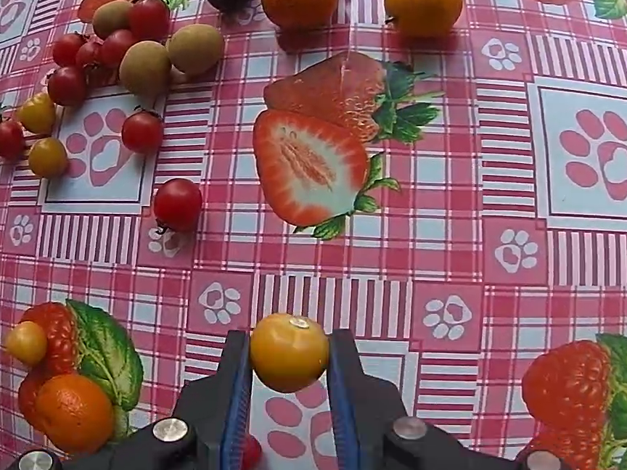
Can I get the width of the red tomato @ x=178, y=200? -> Around 22 mm.
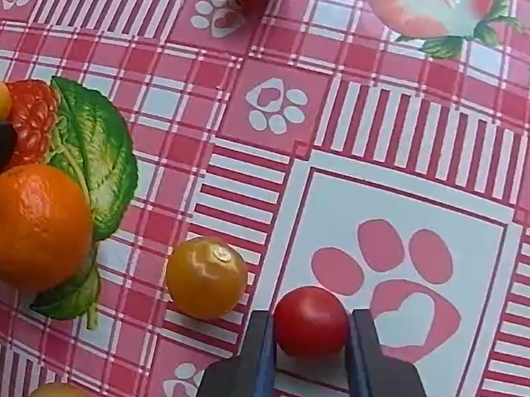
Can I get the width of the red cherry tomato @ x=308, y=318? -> Around 20 mm.
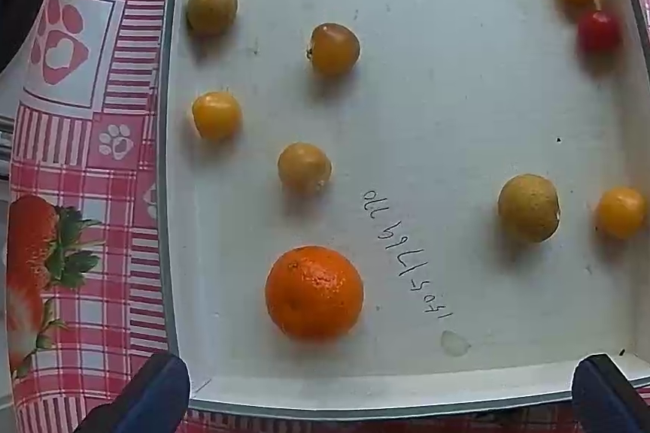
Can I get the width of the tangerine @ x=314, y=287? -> Around 38 mm.
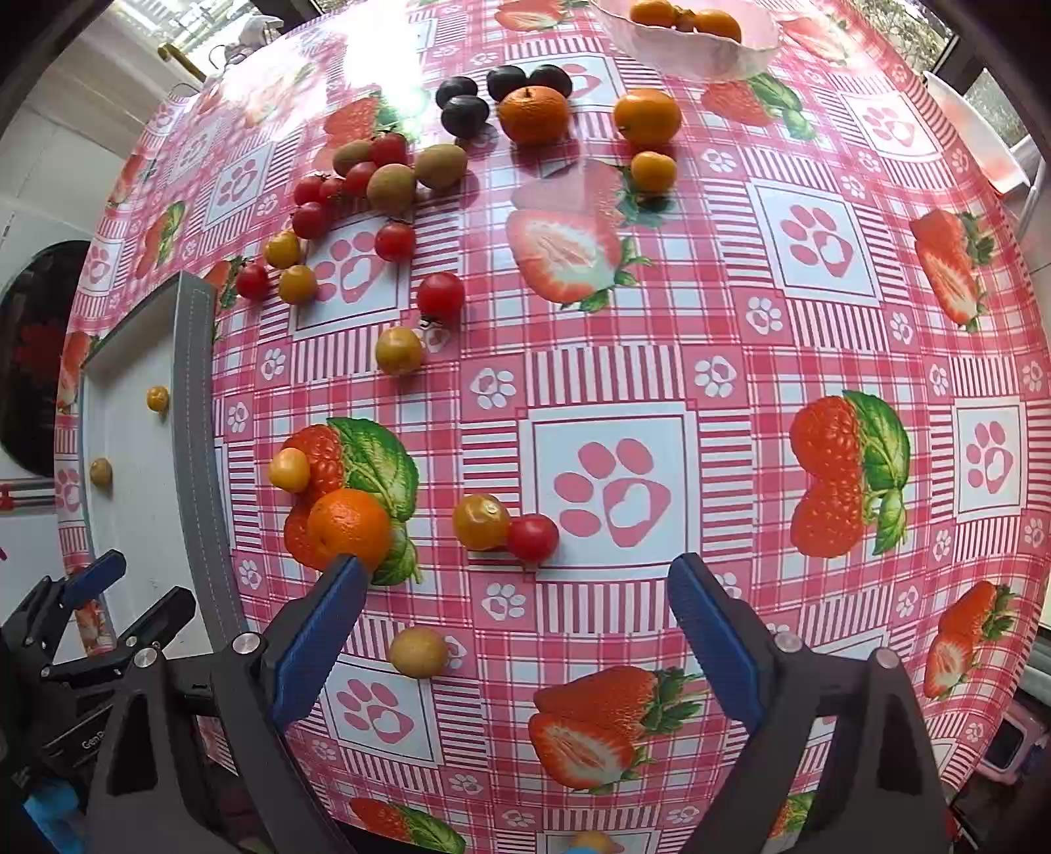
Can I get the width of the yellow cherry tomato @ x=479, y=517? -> Around 23 mm.
